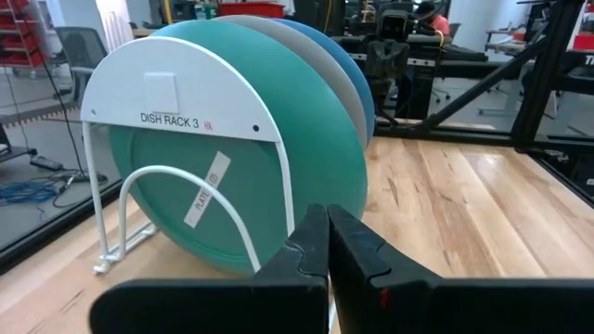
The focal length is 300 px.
In camera coordinates, pixel (5, 167) has a depth of 88.5 inches.
Between pixel (241, 276) and pixel (43, 160), the one that comes first in depth is pixel (241, 276).
From the viewpoint, pixel (115, 231) is farther than pixel (336, 137) by approximately 7.2 inches.
